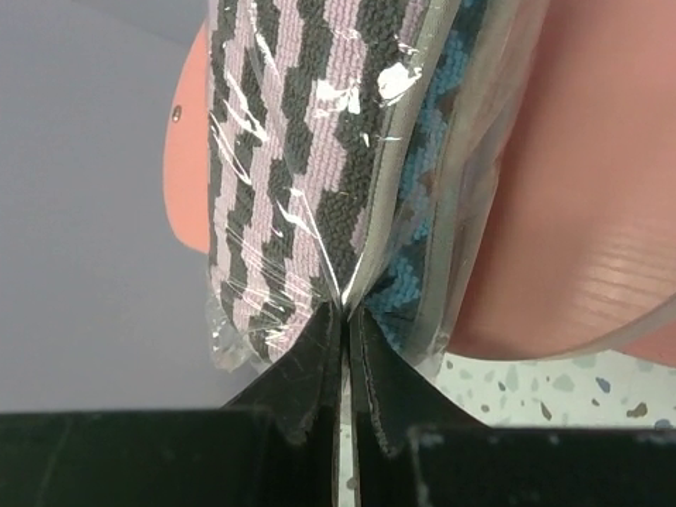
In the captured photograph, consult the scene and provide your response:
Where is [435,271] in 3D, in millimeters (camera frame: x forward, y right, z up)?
(141, 25, -5)

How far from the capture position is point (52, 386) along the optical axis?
812 mm

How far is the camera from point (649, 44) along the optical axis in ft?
0.452

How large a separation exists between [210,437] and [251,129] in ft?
0.417

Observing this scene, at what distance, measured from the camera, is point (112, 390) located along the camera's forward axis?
2.831 ft

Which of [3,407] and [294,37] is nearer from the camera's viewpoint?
[294,37]

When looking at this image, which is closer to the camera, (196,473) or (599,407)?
(196,473)

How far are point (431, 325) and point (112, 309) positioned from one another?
789 millimetres

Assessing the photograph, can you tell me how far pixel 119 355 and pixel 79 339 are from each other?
2.54 inches

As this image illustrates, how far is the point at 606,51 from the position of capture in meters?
0.146

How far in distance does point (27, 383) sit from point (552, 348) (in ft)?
2.713

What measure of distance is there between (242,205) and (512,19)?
8.7cm

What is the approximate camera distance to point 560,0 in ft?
0.522

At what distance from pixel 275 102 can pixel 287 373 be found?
0.077m

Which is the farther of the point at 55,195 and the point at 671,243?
the point at 55,195

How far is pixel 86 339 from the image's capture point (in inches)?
32.59

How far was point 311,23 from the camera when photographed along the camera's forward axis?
12.8 cm

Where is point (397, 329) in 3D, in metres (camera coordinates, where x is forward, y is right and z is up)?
(0.142, 0.015, -0.019)

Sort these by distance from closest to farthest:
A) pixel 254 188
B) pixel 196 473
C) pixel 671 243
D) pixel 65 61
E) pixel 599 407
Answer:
pixel 196 473 → pixel 671 243 → pixel 254 188 → pixel 599 407 → pixel 65 61

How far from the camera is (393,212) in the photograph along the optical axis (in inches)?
5.11

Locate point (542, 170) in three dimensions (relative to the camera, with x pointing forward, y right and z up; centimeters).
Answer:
(15.7, 5.9, 2.4)

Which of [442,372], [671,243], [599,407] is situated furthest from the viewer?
[442,372]

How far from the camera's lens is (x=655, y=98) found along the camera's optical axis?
135 mm
